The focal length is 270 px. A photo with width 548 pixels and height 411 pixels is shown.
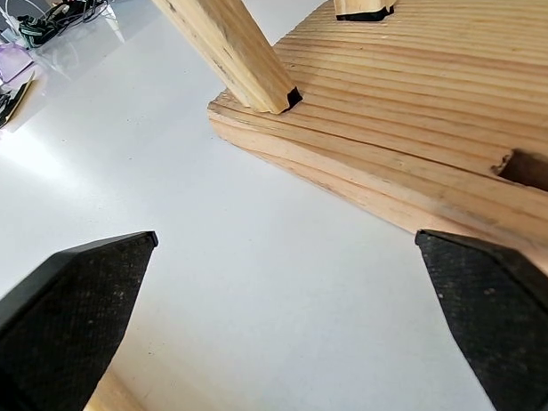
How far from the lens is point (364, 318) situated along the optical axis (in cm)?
10.6

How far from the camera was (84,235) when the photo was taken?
20.2 cm

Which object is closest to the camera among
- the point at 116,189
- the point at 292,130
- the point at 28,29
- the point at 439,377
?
the point at 439,377

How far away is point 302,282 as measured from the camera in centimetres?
12.4

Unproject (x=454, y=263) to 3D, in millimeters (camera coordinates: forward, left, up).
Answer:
(74, -50, -16)

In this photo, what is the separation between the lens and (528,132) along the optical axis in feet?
0.338

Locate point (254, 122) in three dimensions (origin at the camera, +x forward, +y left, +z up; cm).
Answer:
(16.7, 1.2, 5.1)

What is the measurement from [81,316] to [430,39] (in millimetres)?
205

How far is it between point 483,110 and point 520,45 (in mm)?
52

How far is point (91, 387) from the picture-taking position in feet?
0.207

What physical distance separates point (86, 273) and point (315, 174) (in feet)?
0.371

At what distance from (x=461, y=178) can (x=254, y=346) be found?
10.6 cm

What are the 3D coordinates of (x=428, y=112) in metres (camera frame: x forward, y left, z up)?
(0.126, -0.071, 0.043)

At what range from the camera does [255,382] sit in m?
0.104

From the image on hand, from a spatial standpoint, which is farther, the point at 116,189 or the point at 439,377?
the point at 116,189

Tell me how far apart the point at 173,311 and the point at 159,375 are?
2.9 centimetres

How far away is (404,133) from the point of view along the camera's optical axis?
0.403 ft

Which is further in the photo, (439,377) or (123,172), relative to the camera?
(123,172)

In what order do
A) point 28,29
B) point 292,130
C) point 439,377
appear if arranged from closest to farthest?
point 439,377 < point 292,130 < point 28,29

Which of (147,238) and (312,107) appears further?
(312,107)

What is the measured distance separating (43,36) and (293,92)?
42.58 inches

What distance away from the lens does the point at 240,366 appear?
0.110 meters

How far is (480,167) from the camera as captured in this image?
10.1 centimetres
